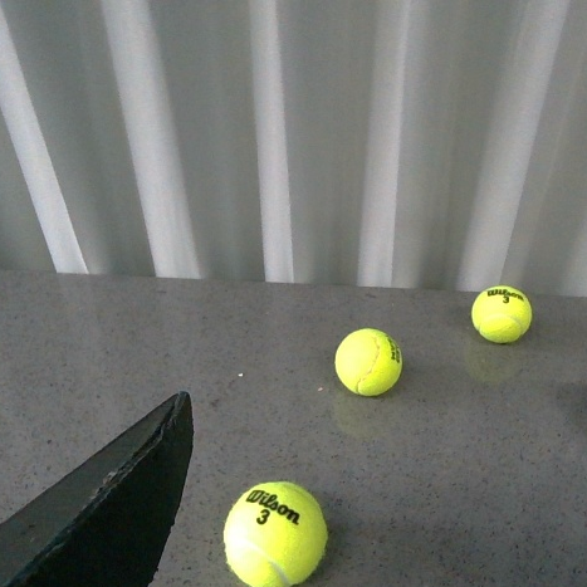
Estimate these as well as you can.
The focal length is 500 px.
Measured sideways from the fingers, the position of the ball at x=274, y=534 is 2 inches left.
In the gripper frame, the vertical correction needed to align with the ball at x=274, y=534 is 8 inches down.
The remaining forward travel before the fingers are even with the ball at x=274, y=534 is 5 inches.
